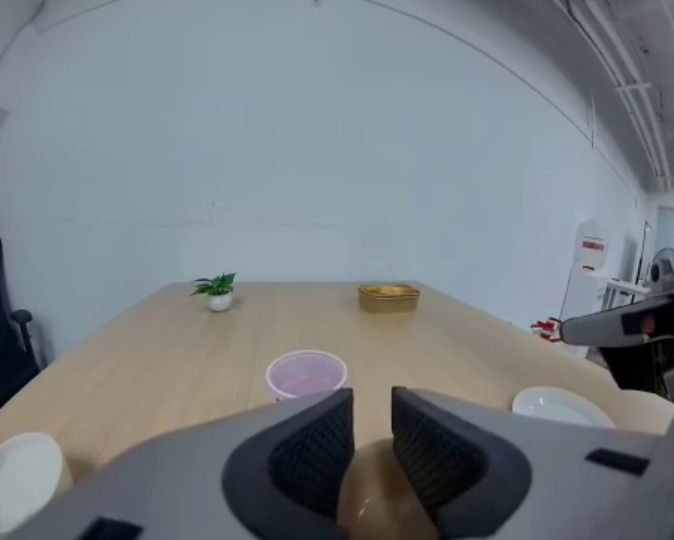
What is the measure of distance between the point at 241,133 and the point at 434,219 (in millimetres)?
905

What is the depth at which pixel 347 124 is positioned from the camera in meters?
0.852

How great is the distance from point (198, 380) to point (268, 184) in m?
0.738

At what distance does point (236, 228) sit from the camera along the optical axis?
841mm

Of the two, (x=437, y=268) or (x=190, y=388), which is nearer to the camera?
(x=190, y=388)

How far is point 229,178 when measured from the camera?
80.6 centimetres

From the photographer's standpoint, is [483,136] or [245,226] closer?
[245,226]

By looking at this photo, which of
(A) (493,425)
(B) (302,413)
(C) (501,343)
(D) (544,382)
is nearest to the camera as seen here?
(A) (493,425)

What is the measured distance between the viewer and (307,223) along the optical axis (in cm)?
89.2

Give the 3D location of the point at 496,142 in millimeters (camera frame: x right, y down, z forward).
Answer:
(890, -750, 1011)

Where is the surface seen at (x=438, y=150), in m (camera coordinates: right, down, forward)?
(0.472, -0.584, 0.948)

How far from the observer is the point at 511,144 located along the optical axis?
103.4cm

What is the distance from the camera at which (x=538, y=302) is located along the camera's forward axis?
1.329 meters

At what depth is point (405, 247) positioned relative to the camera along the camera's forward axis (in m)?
0.994

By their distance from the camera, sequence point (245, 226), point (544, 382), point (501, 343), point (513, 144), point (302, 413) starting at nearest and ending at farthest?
point (302, 413) → point (544, 382) → point (501, 343) → point (245, 226) → point (513, 144)

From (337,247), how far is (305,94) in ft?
2.115

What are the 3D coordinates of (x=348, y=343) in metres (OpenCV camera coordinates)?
(0.021, 0.141, 0.418)

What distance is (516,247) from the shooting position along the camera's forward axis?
1.164 m

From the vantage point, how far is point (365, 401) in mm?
262

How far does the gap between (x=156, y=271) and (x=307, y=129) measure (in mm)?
816

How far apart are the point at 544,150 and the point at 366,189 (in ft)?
4.715

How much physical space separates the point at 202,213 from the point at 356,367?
80.8 cm

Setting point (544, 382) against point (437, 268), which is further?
point (437, 268)
